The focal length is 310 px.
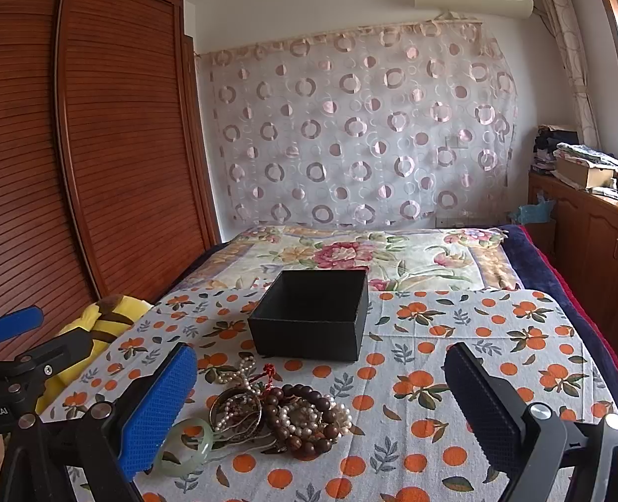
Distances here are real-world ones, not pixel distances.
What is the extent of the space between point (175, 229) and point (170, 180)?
222 mm

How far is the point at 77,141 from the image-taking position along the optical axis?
0.742 meters

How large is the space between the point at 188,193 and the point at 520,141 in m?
2.204

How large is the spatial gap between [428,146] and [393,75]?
22.24 inches

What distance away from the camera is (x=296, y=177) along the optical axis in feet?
7.487

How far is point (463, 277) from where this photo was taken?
3.235 feet

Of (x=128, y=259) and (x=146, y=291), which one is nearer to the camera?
(x=128, y=259)

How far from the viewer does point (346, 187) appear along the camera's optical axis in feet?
7.292

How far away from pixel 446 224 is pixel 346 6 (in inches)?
72.14

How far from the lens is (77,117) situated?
2.370 feet

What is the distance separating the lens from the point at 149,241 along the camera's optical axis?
1.128 meters

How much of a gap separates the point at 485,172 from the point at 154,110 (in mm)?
2070

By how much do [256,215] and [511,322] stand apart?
2276mm

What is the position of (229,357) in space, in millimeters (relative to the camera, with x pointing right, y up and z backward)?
(-104, -136, -370)

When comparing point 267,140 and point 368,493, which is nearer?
point 368,493

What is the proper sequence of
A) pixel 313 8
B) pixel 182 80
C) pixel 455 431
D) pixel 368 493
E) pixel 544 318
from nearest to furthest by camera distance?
1. pixel 368 493
2. pixel 455 431
3. pixel 544 318
4. pixel 182 80
5. pixel 313 8

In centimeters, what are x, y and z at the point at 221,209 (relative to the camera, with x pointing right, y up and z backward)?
(-74.6, 35.3, -252.1)

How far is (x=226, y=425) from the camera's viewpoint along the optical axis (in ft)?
0.860

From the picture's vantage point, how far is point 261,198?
2409mm

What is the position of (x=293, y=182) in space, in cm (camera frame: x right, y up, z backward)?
(-11.7, 52.3, -230.1)

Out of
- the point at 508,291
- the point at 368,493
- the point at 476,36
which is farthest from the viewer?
the point at 476,36

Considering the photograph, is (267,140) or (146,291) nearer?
(146,291)

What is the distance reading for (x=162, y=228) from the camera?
3.938 ft
